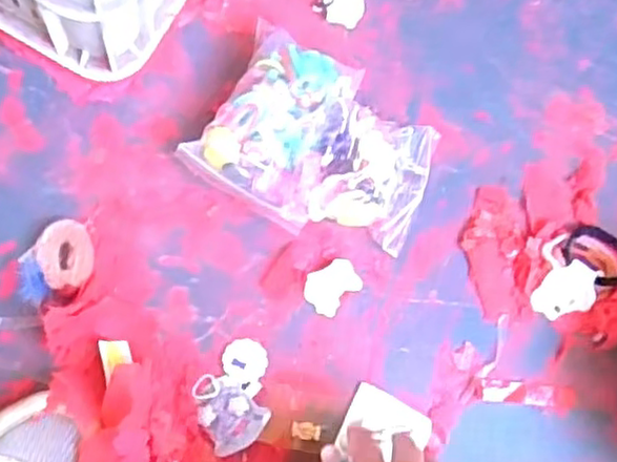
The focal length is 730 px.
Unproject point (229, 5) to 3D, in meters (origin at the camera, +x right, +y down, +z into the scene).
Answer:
(-0.067, -0.189, 0.628)

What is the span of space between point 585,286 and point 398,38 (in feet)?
0.88

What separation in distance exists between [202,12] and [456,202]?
268 millimetres

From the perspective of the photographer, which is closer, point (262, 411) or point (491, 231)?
point (262, 411)

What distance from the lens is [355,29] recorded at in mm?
649

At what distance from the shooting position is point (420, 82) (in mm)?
656

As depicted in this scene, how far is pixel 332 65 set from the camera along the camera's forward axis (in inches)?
23.49

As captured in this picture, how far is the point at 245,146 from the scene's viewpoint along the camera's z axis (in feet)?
1.86

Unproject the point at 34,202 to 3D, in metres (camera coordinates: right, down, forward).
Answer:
(-0.219, -0.023, 0.575)

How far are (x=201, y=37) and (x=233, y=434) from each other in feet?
1.08

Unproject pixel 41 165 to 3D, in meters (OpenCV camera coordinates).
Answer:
(-0.216, -0.053, 0.583)

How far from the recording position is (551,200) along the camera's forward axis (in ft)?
2.13

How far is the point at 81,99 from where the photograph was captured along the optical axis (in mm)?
595

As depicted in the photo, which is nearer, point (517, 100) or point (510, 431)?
point (510, 431)

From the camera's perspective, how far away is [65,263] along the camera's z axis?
0.55 metres

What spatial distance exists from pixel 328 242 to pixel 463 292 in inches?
4.85

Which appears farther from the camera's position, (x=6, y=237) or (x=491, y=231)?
(x=491, y=231)

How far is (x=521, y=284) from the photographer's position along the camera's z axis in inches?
24.47

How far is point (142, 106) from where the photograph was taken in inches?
23.69

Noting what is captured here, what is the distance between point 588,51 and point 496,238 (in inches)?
7.78

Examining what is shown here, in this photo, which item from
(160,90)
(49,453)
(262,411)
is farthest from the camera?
(160,90)

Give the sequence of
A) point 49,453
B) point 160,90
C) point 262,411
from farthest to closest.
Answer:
point 160,90 > point 262,411 > point 49,453
